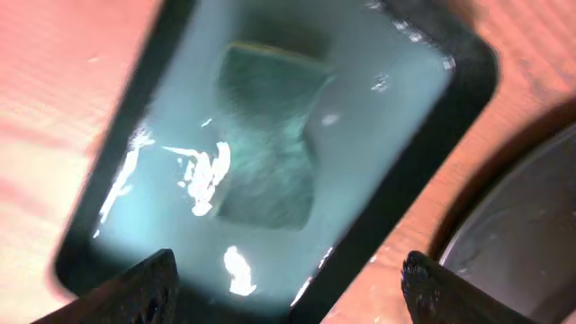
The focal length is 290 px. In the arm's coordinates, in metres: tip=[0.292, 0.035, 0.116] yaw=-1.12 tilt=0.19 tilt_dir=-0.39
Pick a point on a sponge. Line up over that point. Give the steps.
Sponge: pixel (269, 135)
Where the gripper would land: (266, 165)
Offset right in the picture ≈ 0.002 m
Offset up in the picture ≈ 0.019 m
Picture right, in the arm's axes = (cos(yaw), sin(yaw)) = (cos(-1.12), sin(-1.12)) = (0.436, -0.900)
Picture up, in the arm's axes = (-sin(yaw), cos(yaw)) = (0.900, 0.436)
Move = offset right * picture right + offset up * picture up = 0.002 * (0.436, -0.900) + 0.019 * (0.900, 0.436) = (0.018, 0.006) m
New position = tip + move = (0.292, 0.035) + (0.018, 0.006) = (0.310, 0.041) m
Length of the move = sqrt(0.018^2 + 0.006^2) = 0.019 m
Already lined up (within 0.02 m)? 0.019 < 0.02, so yes
